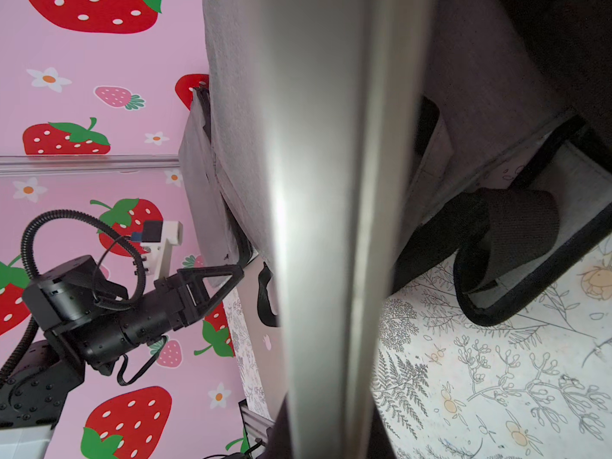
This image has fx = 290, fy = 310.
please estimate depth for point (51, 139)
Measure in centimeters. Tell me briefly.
Close to 75.1cm.
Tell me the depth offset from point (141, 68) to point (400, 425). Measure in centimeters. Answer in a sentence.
My estimate is -31.6cm.
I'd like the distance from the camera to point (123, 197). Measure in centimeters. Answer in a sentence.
I'd estimate 88.0cm.
